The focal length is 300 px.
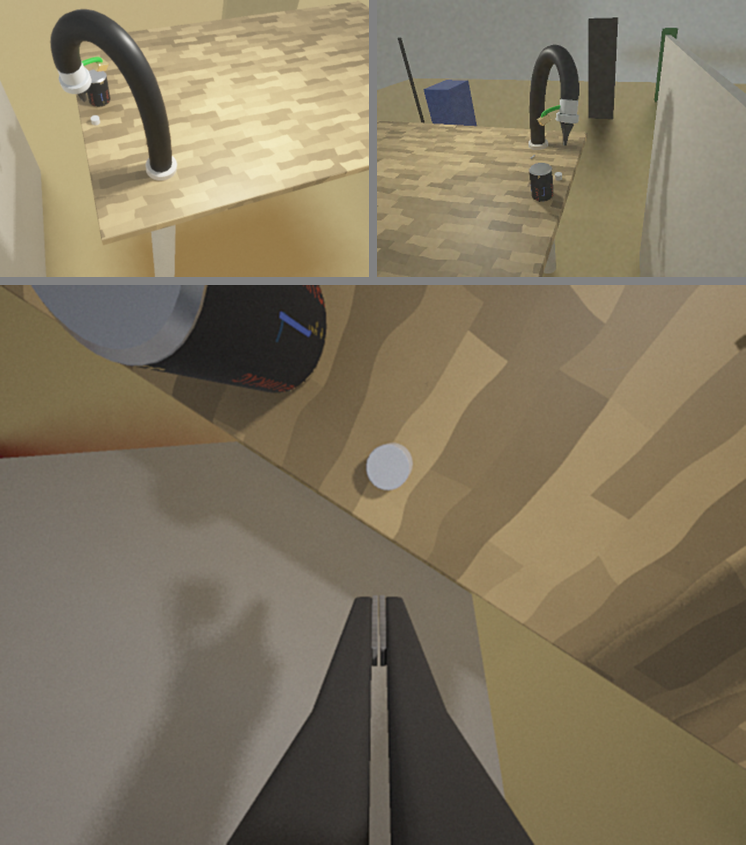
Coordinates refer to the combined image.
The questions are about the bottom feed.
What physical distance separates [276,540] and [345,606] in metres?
0.233

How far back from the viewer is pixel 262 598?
0.562 meters

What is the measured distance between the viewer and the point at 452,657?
735 mm

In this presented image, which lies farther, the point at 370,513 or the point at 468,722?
the point at 468,722

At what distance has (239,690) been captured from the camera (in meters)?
0.412

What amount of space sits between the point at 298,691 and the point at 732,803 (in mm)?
1945

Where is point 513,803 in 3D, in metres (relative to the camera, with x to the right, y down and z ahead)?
(0.710, 1.204, 1.531)

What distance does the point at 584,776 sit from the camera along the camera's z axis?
1.358 m

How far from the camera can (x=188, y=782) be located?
1.027 ft

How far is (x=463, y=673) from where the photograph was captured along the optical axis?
2.329 feet

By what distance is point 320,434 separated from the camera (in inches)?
8.19

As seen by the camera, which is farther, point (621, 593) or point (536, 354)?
point (621, 593)

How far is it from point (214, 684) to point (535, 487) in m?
0.429

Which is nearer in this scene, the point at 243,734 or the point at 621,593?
the point at 621,593

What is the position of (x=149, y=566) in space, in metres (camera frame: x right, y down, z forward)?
(-0.360, 0.003, 0.486)

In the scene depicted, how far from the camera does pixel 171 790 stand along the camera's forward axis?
0.993ft

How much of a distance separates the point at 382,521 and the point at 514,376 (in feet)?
0.383

